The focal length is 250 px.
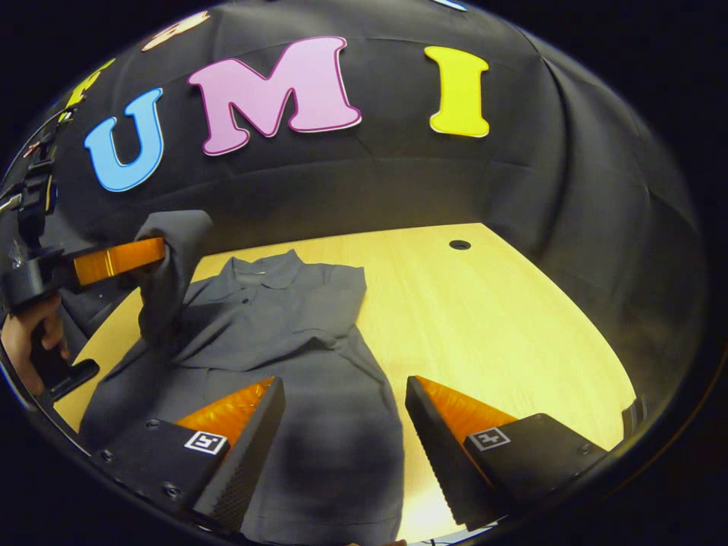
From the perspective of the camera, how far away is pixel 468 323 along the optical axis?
1.108ft

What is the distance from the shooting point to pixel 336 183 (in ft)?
1.792

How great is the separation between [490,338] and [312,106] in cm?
57.8

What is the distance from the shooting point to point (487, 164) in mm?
528

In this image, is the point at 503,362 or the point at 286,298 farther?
the point at 286,298

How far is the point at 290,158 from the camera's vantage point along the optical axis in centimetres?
47.5

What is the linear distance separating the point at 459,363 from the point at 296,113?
585 millimetres

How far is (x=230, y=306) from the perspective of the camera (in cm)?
43.2

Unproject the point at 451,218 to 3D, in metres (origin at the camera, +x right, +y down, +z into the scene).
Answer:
(0.256, -0.178, 0.660)

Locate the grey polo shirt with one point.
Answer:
[280,334]

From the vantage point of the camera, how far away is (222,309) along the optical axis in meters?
0.421

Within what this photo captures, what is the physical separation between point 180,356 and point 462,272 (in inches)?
21.40

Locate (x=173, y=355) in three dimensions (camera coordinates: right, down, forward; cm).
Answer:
(-31.5, 15.6, 29.1)

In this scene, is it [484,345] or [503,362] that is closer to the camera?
[503,362]

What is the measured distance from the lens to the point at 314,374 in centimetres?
28.2

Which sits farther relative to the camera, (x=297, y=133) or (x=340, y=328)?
(x=297, y=133)

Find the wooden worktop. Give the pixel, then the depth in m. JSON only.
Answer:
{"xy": [500, 318], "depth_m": 0.333}

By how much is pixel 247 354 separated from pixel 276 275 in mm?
244

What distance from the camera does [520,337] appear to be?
0.959 feet
